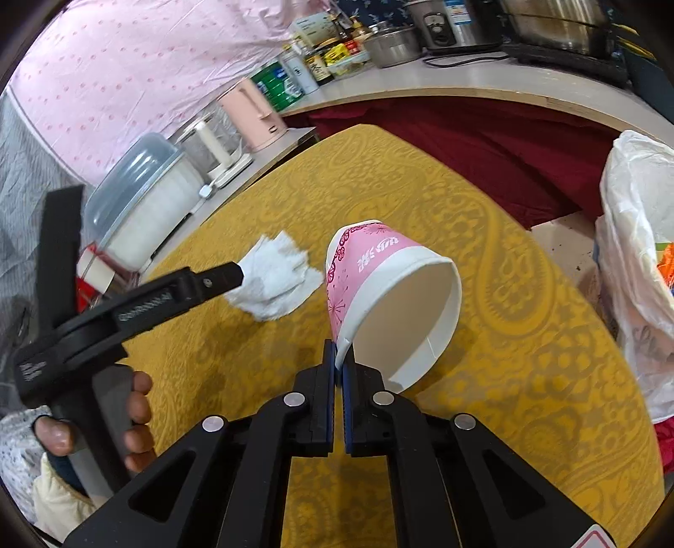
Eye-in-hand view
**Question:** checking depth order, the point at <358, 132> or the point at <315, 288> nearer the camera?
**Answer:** the point at <315, 288>

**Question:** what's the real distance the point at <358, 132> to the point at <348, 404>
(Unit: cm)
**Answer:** 42cm

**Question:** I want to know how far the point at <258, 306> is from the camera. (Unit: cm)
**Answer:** 22cm

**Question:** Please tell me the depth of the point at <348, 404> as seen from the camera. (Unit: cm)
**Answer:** 8cm

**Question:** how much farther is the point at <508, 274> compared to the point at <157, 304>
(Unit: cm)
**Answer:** 3cm

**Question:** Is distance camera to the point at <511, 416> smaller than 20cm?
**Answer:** yes

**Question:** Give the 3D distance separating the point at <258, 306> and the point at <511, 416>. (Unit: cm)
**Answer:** 20cm

